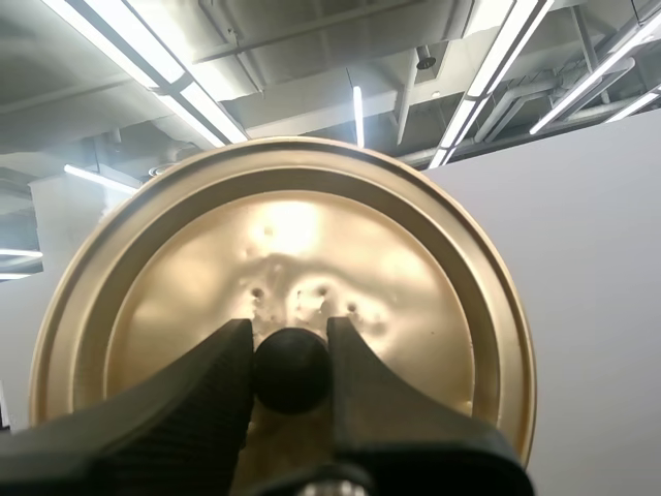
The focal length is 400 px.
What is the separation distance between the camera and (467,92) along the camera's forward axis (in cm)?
321.4

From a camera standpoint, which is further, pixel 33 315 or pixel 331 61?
pixel 331 61

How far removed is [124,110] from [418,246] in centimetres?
291.1

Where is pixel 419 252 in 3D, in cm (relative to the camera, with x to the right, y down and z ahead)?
(3.1, 0.2, 15.1)

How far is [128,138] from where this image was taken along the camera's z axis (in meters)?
3.22

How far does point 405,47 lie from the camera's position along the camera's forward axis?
7.885 feet

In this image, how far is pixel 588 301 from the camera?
1.512 feet

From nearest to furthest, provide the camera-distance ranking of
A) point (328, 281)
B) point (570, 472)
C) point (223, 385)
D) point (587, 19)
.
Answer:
point (223, 385), point (328, 281), point (570, 472), point (587, 19)

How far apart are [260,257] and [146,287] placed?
0.04 m

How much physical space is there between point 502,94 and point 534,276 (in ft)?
13.37

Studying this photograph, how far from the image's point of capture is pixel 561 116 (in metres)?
4.20

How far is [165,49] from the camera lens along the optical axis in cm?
185.4

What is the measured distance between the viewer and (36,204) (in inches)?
142.09

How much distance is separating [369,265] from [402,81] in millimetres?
3476

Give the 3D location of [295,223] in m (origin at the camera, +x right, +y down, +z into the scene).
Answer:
(-0.016, -0.009, 0.150)

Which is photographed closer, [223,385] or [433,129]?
[223,385]

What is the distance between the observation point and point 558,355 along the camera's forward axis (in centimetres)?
46.0

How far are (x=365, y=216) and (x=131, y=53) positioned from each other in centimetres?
207.5

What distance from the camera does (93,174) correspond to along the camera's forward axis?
3199 millimetres

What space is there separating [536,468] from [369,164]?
47.0cm

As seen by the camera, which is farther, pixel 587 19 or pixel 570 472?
pixel 587 19

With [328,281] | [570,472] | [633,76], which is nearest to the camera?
[328,281]

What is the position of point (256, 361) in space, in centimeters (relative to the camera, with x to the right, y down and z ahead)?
(-2.5, 3.5, 12.3)
